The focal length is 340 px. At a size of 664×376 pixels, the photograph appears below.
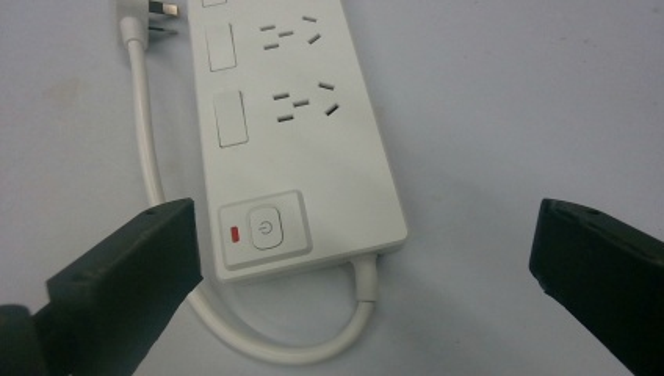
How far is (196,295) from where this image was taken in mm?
158

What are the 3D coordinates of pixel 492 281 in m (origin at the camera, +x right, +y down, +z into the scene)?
(0.078, 0.046, 0.165)

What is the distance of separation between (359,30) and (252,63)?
0.08m

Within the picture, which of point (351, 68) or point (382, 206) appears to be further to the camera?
point (351, 68)

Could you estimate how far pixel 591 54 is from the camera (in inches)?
7.95

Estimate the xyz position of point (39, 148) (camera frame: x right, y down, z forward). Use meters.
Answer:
(-0.167, -0.023, 0.194)

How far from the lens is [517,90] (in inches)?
7.72

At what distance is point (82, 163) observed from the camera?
19.0cm

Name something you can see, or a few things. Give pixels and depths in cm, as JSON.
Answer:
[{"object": "power button", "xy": [263, 227], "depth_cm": 14.9}, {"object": "strip", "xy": [299, 141], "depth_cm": 16.3}]

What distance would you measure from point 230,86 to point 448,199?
0.13 meters

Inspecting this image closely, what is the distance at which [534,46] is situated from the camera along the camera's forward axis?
0.672ft

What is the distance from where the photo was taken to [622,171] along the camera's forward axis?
18.0 centimetres

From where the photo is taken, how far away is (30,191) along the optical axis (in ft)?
0.61

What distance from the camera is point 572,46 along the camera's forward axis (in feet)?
0.67

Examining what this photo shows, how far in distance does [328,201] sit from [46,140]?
17.2 centimetres

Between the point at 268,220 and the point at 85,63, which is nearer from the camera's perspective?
the point at 268,220

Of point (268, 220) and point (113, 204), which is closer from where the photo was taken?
point (268, 220)

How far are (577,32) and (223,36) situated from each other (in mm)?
211
